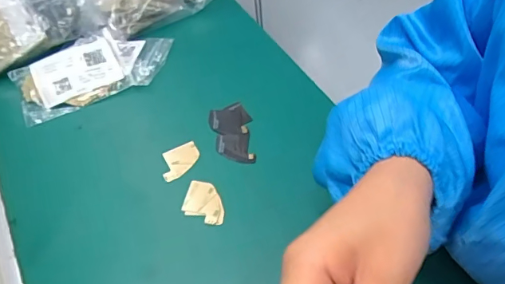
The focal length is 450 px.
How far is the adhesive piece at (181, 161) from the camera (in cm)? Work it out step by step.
Endpoints: (162, 174), (199, 157)
Real size ~ 3.7 cm
Apparent size = sqrt((199 - 162)**2 + (174 - 157)**2) = 41 px
Distance from the camera = focal length * real size / apparent size = 450 * 3.7 / 41 = 40.6 cm
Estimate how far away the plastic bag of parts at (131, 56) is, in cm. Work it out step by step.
Endpoints: (21, 97), (171, 47)
Real size ~ 16.7 cm
Apparent size = sqrt((171 - 21)**2 + (97 - 47)**2) = 158 px
Distance from the camera = focal length * real size / apparent size = 450 * 16.7 / 158 = 47.6 cm
